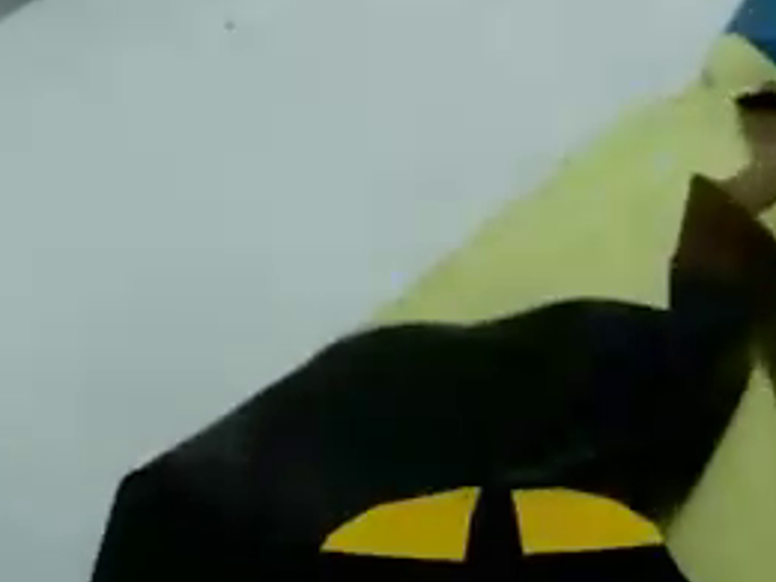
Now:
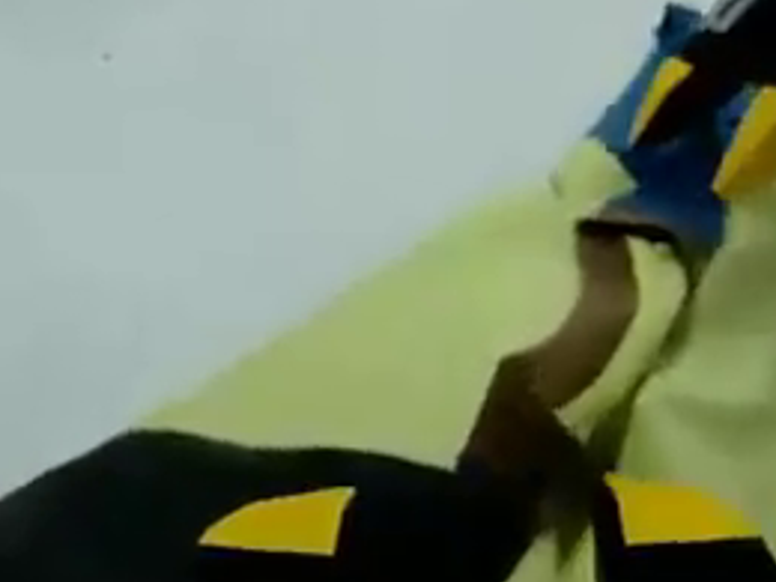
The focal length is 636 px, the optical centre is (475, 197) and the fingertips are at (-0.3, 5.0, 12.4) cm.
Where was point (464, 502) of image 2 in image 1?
[684, 336]
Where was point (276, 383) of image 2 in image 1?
[480, 274]
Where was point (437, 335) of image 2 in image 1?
[624, 212]
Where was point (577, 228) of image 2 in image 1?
[736, 104]
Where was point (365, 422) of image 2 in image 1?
[579, 280]
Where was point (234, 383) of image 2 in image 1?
[437, 281]
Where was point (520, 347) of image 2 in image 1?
[709, 177]
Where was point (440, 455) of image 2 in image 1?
[651, 297]
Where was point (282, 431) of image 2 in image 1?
[506, 301]
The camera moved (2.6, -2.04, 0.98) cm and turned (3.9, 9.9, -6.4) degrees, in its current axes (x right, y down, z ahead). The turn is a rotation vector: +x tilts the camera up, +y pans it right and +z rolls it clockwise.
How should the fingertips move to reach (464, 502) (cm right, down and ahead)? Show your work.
Match in image 1: (684, 336)
Lens distortion: too large to triangulate
Estimated depth ≈ 14.1 cm
Right of the camera ≈ -0.3 cm
Down from the camera ≈ 7.4 cm
Offset = (right, down, depth) - fingertips = (-0.3, 7.4, 14.1) - (-0.3, 5.0, 12.4) = (0.0, 2.4, 1.7) cm
Between the fingers? no
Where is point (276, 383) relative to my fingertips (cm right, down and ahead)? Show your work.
Match in image 1: (480, 274)
Lens distortion: too large to triangulate
Estimated depth ≈ 18.9 cm
Right of the camera ≈ -6.4 cm
Down from the camera ≈ 5.9 cm
Offset = (right, down, depth) - fingertips = (-6.4, 5.9, 18.9) - (-0.3, 5.0, 12.4) = (-6.1, 0.9, 6.5) cm
Between the fingers? no
